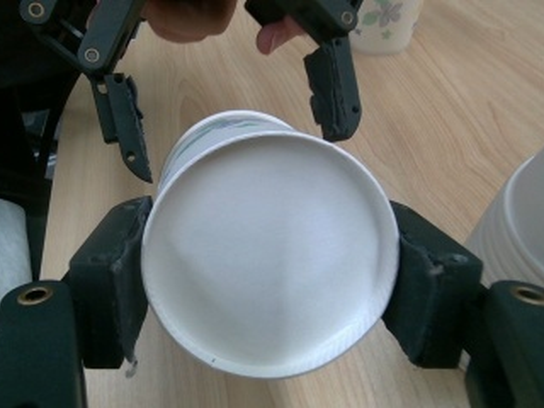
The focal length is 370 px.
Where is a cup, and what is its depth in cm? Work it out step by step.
Position in the image: (262, 262)
Endpoints: (152, 211), (391, 291)
Apparent size = √((391 − 152)² + (291 − 211)²) = 252 px
Real size ≈ 5.5 cm
Distance from the camera = focal length × real size ÷ apparent size = 370 × 5.5 ÷ 252 = 8.1 cm
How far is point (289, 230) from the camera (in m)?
0.080
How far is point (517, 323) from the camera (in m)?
0.060
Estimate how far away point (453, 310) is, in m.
0.073
